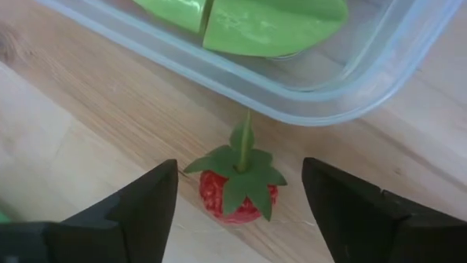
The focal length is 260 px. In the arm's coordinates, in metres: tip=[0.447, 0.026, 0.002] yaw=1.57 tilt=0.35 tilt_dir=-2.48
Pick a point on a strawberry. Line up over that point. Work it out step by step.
Strawberry: pixel (241, 178)
Going straight down, the gripper lands at: (241, 167)
Offset right in the picture ≈ 0.000 m
Offset up in the picture ≈ -0.003 m
Picture right, in the arm's axes = (cos(yaw), sin(yaw)) = (cos(1.57), sin(1.57)) = (0.001, 1.000)
Picture up, in the arm's axes = (-sin(yaw), cos(yaw)) = (-1.000, 0.001)
Move = offset right × picture right + offset up × picture up = 0.000 × (0.001, 1.000) + (-0.003) × (-1.000, 0.001) = (0.003, 0.000) m
Goal = tip + move = (0.447, 0.026) + (0.003, 0.000) = (0.450, 0.026) m
Length of the move = √(0.003² + 0.000²) = 0.003 m
Lined up before moving (within 0.02 m)? 0.003 < 0.02, so yes
